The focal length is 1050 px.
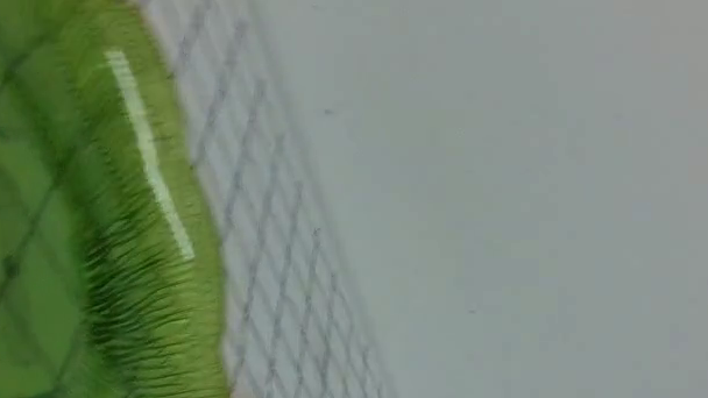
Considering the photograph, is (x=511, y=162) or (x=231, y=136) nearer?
(x=231, y=136)

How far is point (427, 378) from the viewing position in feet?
3.036

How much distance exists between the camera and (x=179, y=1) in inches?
25.57

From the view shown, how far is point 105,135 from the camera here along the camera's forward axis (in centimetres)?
47.0

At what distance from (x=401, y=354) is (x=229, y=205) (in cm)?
31.6

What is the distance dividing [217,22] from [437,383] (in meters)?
0.393

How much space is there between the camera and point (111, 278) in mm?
469

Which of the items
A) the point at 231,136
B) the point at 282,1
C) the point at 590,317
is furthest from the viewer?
the point at 590,317

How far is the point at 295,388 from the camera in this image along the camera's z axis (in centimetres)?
69.4

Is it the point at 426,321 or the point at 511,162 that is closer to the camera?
the point at 511,162

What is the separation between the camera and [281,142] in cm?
79.5

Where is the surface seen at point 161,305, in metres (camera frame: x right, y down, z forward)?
(-0.089, 0.049, 0.480)

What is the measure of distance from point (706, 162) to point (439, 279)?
225 millimetres

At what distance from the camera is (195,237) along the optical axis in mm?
495

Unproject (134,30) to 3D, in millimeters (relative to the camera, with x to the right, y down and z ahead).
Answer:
(-96, -73, 466)

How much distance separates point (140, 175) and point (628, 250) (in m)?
0.470

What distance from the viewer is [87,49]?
17.91 inches

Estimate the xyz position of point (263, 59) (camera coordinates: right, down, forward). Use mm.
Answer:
(-67, -102, 789)

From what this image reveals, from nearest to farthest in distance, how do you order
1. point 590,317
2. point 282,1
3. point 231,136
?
point 231,136 → point 282,1 → point 590,317

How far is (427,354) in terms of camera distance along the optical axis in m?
0.912

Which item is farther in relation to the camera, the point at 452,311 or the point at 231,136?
the point at 452,311

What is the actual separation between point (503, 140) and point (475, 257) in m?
0.107

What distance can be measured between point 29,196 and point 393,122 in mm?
420
